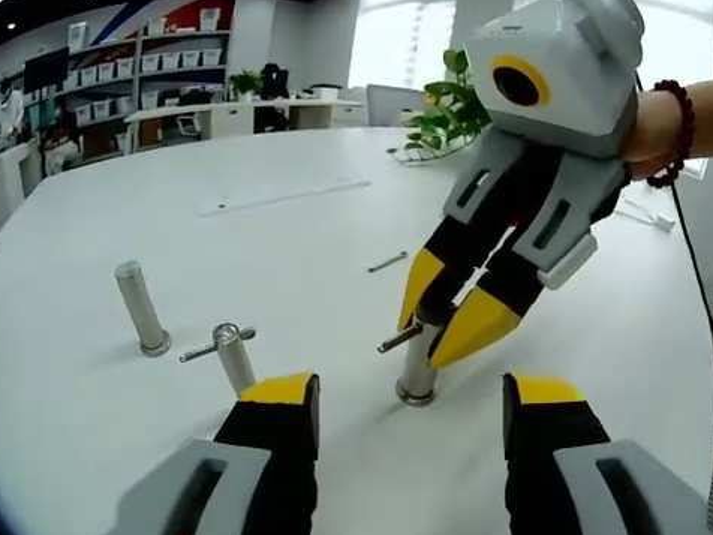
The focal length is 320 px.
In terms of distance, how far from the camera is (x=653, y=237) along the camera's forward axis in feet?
1.460

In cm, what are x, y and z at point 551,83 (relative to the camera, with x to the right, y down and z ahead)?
(7.2, -6.9, 8.8)

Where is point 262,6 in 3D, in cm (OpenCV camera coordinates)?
(-184.4, -434.4, 391.1)

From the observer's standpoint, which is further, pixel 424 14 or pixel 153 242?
pixel 424 14

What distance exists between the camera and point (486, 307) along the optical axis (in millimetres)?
132

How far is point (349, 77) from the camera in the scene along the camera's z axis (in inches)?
158.45

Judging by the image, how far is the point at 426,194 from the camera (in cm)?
51.6

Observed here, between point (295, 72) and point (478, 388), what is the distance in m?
6.122

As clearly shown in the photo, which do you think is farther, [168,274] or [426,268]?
[168,274]

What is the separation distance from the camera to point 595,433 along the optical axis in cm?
5.7

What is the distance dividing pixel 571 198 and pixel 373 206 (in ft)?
1.135

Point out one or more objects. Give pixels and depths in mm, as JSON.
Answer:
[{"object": "desk", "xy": [355, 210], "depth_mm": 432}, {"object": "metal pin", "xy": [417, 376], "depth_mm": 169}, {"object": "finished pin", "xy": [232, 355], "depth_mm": 135}, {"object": "bare pin", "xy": [141, 307], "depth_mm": 174}]

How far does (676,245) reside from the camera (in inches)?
16.73

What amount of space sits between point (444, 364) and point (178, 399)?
16.0 cm

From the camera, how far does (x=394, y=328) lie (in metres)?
0.237

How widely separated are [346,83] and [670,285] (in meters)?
4.717

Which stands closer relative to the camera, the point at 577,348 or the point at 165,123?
the point at 577,348

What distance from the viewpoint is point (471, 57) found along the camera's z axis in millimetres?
112
